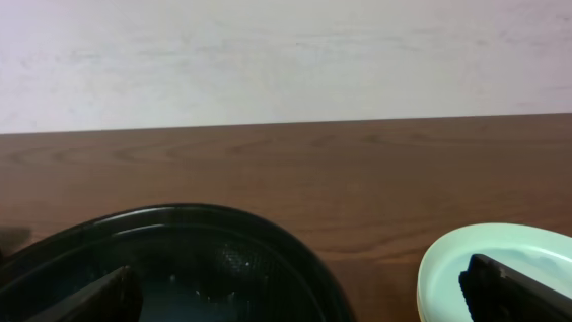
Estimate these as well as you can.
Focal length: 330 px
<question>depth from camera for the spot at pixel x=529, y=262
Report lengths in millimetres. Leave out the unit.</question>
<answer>286</answer>
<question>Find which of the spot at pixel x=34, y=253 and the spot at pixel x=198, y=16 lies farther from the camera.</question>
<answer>spot at pixel x=198, y=16</answer>
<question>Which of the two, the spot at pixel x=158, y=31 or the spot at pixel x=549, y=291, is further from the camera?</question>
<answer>spot at pixel x=158, y=31</answer>
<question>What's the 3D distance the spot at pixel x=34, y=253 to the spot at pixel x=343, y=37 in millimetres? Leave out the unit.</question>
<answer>502</answer>
